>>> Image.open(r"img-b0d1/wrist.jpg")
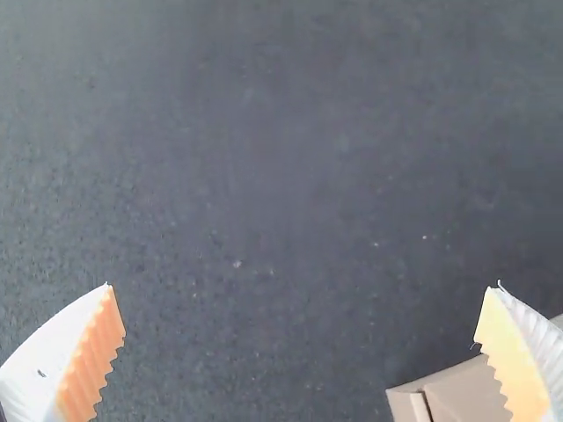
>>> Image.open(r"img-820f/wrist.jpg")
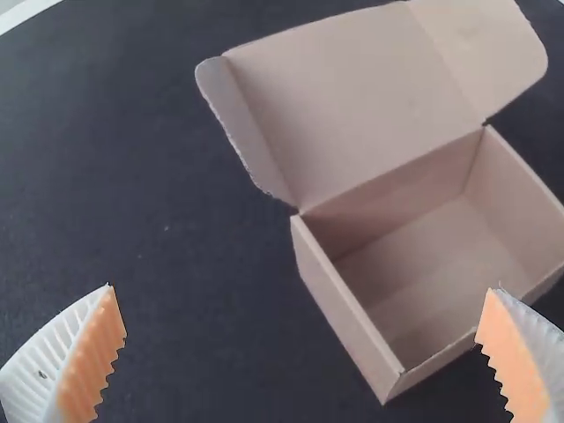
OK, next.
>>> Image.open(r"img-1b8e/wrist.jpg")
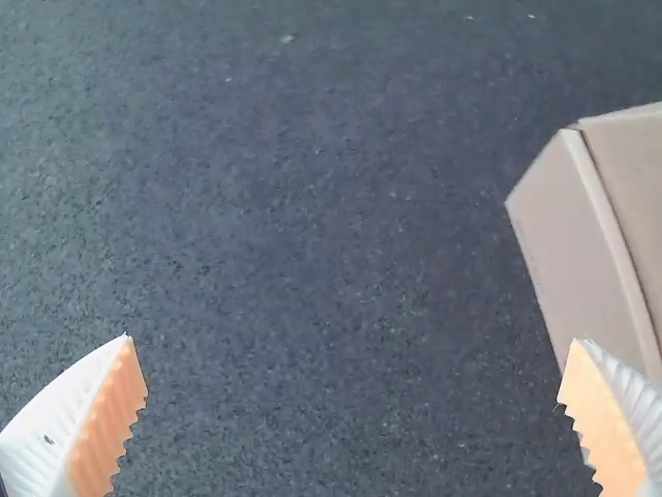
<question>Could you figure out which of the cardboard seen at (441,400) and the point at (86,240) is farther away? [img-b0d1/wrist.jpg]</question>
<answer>The point at (86,240).</answer>
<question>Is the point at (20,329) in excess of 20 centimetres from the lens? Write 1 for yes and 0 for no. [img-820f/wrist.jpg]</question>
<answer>1</answer>
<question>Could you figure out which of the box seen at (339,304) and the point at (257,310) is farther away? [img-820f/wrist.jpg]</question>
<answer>The point at (257,310).</answer>
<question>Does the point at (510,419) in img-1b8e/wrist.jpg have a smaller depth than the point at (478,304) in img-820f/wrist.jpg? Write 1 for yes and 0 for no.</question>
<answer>1</answer>
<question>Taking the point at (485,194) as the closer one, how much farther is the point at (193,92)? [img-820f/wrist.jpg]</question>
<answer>Roughly 13.1 centimetres.</answer>
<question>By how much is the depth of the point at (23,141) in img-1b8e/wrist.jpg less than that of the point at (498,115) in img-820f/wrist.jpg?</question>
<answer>22.3 centimetres.</answer>
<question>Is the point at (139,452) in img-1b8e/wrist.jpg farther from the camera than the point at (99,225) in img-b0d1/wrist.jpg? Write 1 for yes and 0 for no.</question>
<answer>0</answer>
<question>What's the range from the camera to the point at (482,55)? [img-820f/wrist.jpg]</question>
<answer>Roughly 32.9 centimetres.</answer>
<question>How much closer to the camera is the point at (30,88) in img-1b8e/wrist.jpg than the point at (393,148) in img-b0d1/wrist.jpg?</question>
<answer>9.4 centimetres.</answer>
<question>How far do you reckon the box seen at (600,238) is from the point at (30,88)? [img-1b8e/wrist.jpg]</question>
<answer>Roughly 29.8 centimetres.</answer>
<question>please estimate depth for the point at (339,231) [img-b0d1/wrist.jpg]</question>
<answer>Roughly 33.5 centimetres.</answer>
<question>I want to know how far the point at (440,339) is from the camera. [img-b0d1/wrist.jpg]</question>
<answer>Roughly 30.8 centimetres.</answer>
